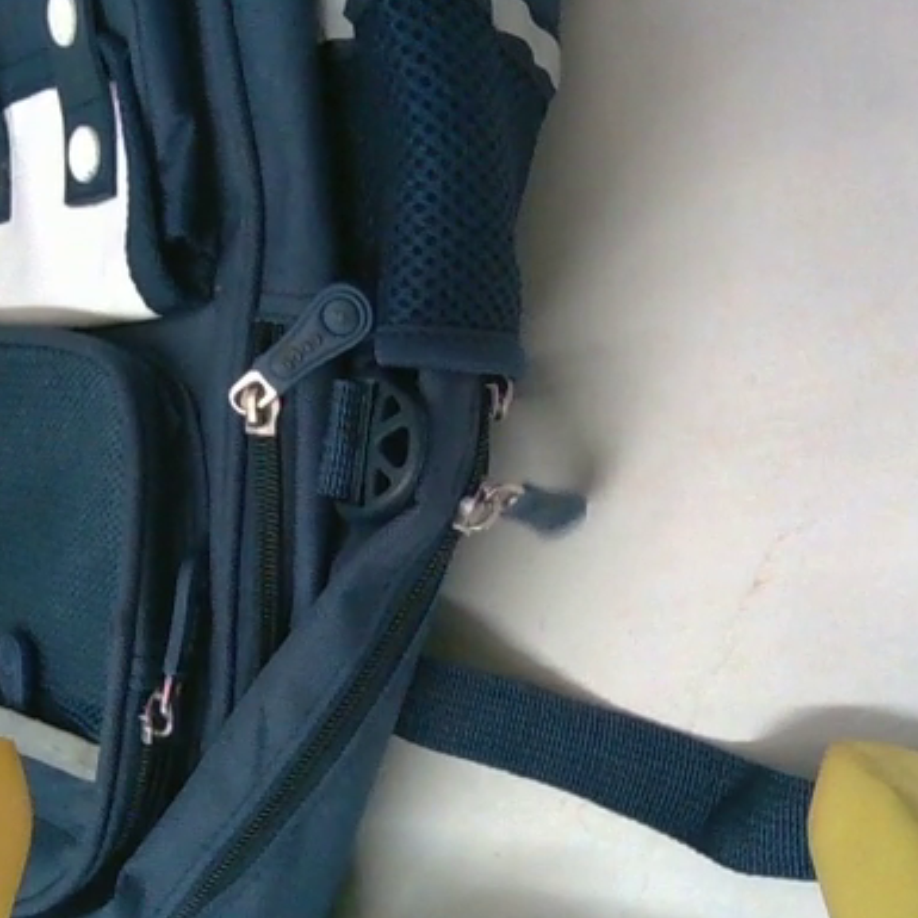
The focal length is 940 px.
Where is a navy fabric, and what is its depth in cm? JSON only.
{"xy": [737, 811], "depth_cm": 21.2}
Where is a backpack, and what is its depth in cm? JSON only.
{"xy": [151, 170], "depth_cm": 21.9}
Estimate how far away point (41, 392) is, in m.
0.248
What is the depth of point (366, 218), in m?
0.195
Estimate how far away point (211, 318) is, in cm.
22.3
